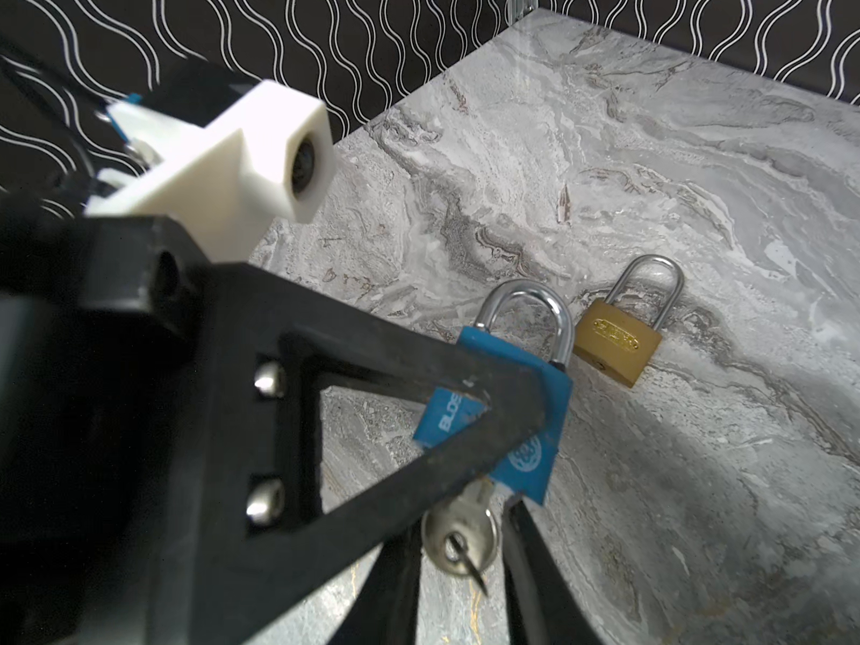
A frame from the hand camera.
Input: If this photo were rotated 90 degrees clockwise, would the brass padlock seen at (616, 343) be above or below the small silver key seen at (458, 525)?
Output: below
Input: Were both items moved onto the same ray from the camera without changing their distances, which would be the occluder, the small silver key seen at (458, 525) or the brass padlock seen at (616, 343)?
Output: the small silver key
Input: If two balls were rolled at equal speed straight from the camera, one to the small silver key seen at (458, 525) and one to the brass padlock seen at (616, 343), which object would be hit later, the brass padlock seen at (616, 343) or the small silver key seen at (458, 525)?
Output: the brass padlock
Input: For someone standing opposite the camera and facing it, is the brass padlock seen at (616, 343) to their left or right of the small silver key seen at (458, 525)?
Output: left
Input: Which of the small silver key seen at (458, 525) or the brass padlock seen at (616, 343) leaves more empty space between itself and the top of the image?
Output: the small silver key
Input: With y pointing up, when moving the mouse from the brass padlock seen at (616, 343) to the small blue padlock seen at (522, 471), is the vertical offset negative or positive?
Output: negative
